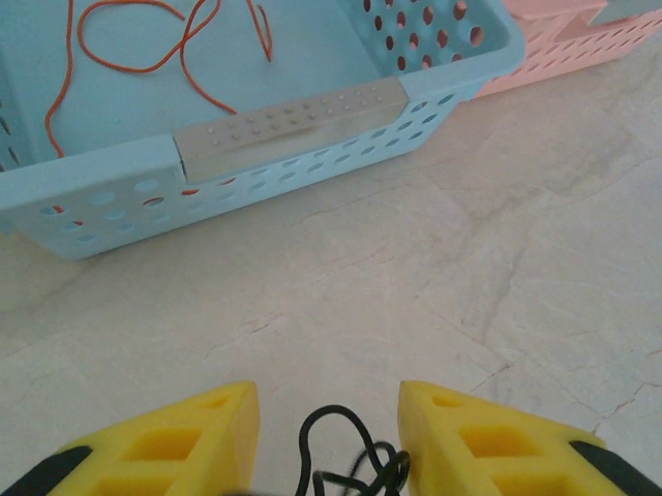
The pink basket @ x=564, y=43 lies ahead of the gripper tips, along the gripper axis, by 19.0 cm.
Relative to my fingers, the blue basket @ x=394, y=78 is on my right.
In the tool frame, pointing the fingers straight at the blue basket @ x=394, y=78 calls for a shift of 2.4 cm to the right and 6.4 cm up.
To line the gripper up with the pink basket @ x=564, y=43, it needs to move 13.7 cm to the right.
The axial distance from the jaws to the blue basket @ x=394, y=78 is 8.4 cm.
